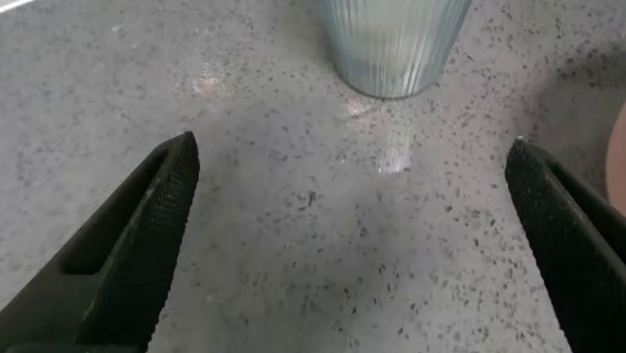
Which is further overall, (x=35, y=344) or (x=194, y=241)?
(x=194, y=241)

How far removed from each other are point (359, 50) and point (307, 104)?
0.197ft

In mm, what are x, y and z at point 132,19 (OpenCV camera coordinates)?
(-130, -113, 297)

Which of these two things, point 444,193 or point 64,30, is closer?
point 444,193

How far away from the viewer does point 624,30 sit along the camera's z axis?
0.249 meters

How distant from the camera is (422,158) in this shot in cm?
23.6

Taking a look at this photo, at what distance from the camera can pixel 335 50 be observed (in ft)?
0.758

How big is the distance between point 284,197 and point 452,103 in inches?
4.51

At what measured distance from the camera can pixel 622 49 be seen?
24.5 centimetres

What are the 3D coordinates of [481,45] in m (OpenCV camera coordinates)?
(0.106, -0.082, 0.257)

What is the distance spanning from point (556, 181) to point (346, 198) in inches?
5.55

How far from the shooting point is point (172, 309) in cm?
22.2

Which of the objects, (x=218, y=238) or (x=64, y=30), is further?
(x=64, y=30)

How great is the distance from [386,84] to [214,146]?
0.109m

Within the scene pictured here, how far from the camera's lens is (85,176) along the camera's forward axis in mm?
256

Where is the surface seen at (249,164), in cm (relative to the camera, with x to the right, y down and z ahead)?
(-3.8, -0.7, 24.8)

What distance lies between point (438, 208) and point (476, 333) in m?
0.064

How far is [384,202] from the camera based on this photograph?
230 millimetres

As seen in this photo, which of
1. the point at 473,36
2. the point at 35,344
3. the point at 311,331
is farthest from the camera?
the point at 473,36

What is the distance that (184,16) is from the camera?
293mm

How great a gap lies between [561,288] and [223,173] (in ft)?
0.627

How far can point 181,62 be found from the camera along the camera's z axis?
27.9cm

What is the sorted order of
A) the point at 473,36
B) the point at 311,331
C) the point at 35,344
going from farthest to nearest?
the point at 473,36, the point at 311,331, the point at 35,344
